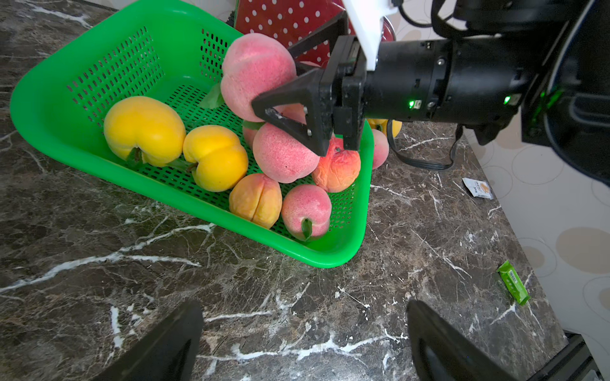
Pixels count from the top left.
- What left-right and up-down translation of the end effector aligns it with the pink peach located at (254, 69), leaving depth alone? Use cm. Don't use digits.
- left four centimetres / up nine centimetres
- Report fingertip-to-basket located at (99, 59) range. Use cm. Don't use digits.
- thirty-two centimetres
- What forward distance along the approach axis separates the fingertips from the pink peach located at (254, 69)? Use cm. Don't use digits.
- fifteen centimetres
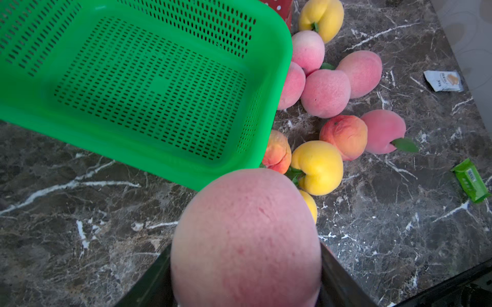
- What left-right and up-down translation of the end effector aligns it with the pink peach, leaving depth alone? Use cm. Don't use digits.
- right zero centimetres / up three centimetres
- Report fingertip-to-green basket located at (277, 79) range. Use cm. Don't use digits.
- twenty-one centimetres
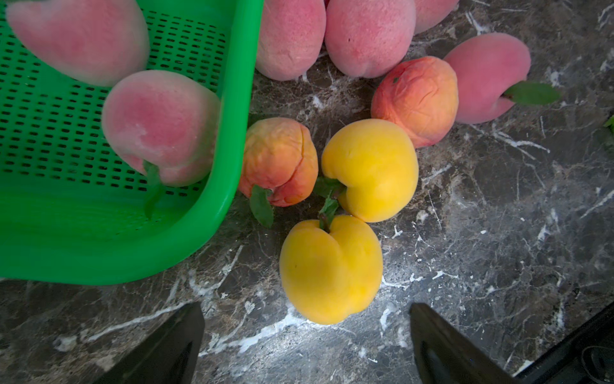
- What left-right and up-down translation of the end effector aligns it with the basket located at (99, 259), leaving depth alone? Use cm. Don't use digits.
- left ten centimetres / up one centimetre
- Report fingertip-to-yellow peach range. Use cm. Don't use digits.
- five centimetres
